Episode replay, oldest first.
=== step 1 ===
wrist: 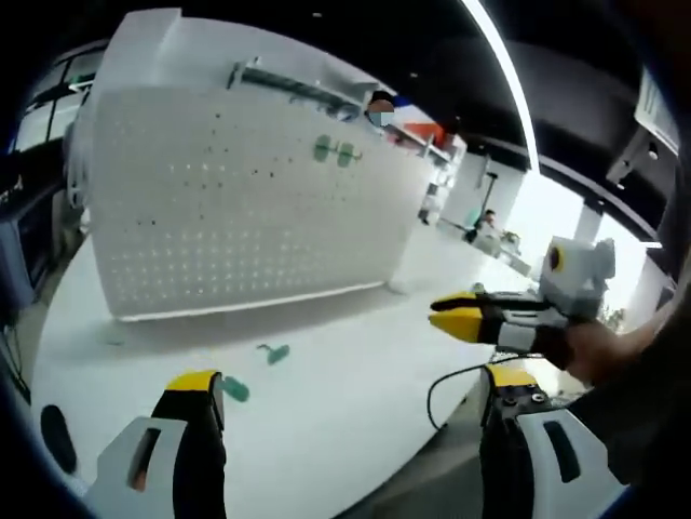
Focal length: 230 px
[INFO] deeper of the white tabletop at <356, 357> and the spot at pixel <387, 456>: white tabletop at <356, 357>
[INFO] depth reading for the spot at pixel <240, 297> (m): 0.40
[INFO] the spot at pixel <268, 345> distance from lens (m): 0.35
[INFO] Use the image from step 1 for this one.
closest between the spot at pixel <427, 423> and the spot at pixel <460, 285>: spot at pixel <427, 423>
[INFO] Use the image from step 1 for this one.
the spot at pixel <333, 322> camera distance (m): 0.46
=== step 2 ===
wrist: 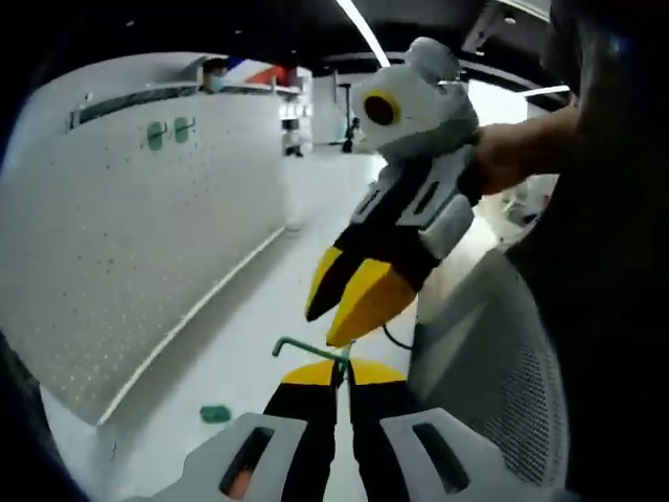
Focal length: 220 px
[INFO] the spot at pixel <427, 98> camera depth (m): 0.09
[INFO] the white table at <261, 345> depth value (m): 0.31
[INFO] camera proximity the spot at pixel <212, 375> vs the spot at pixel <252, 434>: spot at pixel <252, 434>
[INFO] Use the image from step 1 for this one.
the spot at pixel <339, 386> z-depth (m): 0.32
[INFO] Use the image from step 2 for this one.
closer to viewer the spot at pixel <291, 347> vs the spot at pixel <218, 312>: spot at pixel <291, 347>
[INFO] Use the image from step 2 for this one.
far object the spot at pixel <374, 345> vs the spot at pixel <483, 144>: spot at pixel <374, 345>
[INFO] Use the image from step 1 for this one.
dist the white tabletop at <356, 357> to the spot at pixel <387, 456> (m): 0.19
